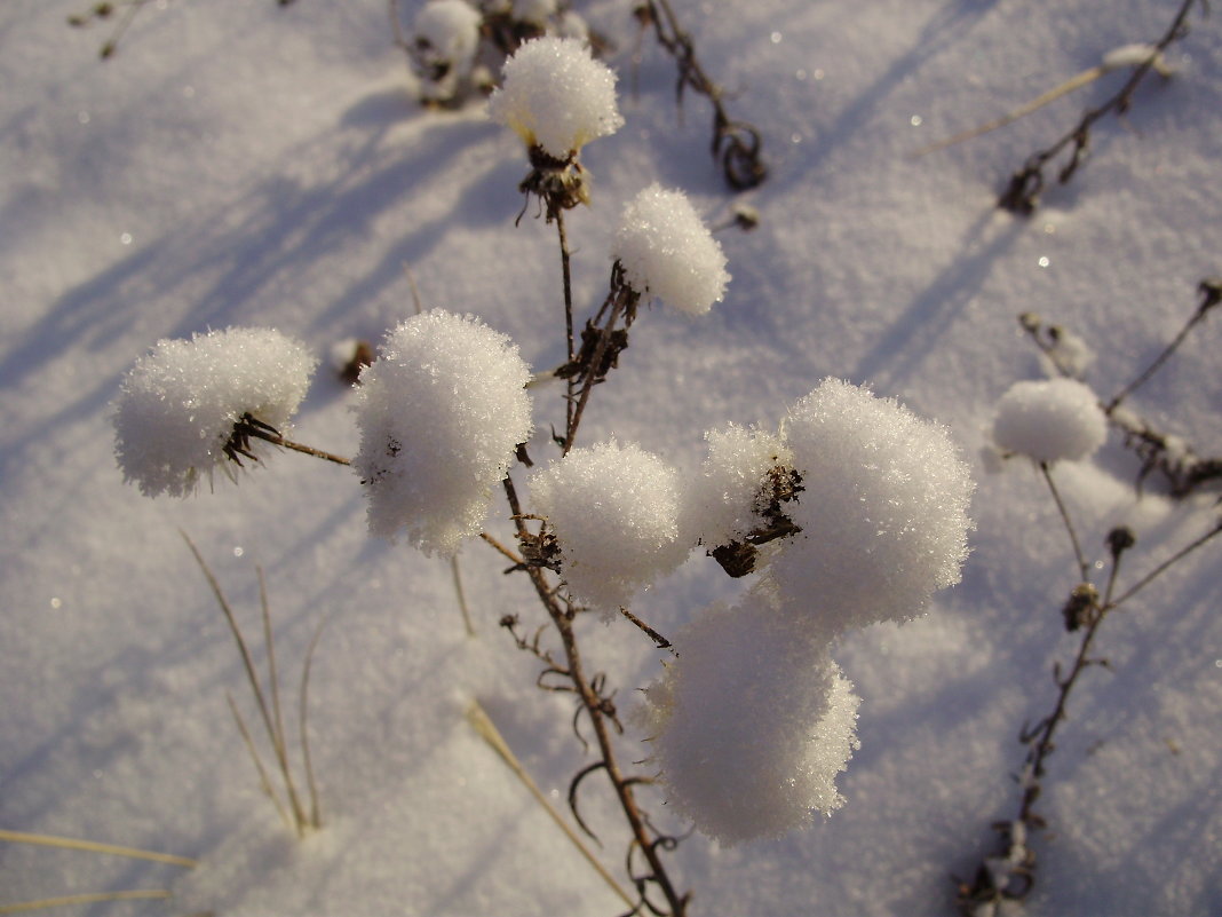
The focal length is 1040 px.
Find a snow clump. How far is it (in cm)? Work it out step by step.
Position in the image: (872, 508)
Edges: (866, 389), (874, 622)
Apparent size = √((874 - 866)² + (622 - 389)²) = 233 px
Actual size ≈ 2.8 cm
Depth = focal length × actual size / apparent size = 1040 × 2.8 / 233 = 12.5 cm
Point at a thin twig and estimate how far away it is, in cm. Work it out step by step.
Position in the image: (1066, 522)
Edges: (1042, 463), (1088, 578)
Apparent size = √((1088 - 1042)² + (578 - 463)²) = 124 px
Actual size ≈ 2.5 cm
Depth = focal length × actual size / apparent size = 1040 × 2.5 / 124 = 21.0 cm
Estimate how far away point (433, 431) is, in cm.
12.2
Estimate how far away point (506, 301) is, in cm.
28.8
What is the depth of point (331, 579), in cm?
24.9
